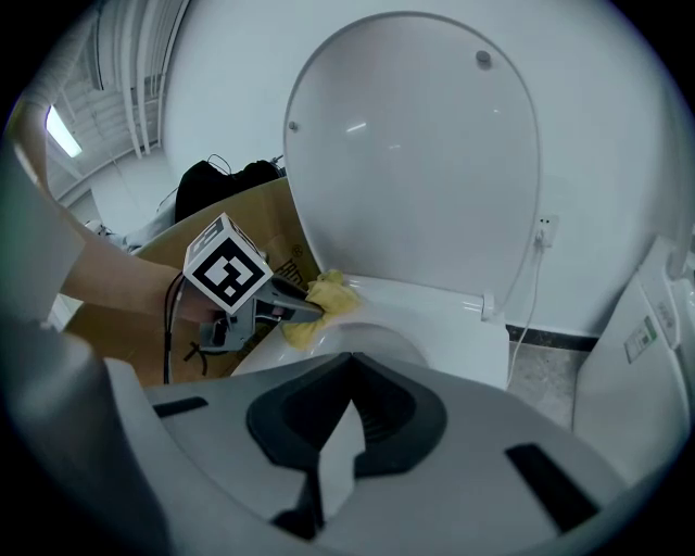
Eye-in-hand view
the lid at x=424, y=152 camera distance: 14.7cm
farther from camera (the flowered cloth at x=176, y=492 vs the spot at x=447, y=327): No flowered cloth in view
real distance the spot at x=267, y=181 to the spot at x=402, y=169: 30.5cm
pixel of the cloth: x=326, y=292
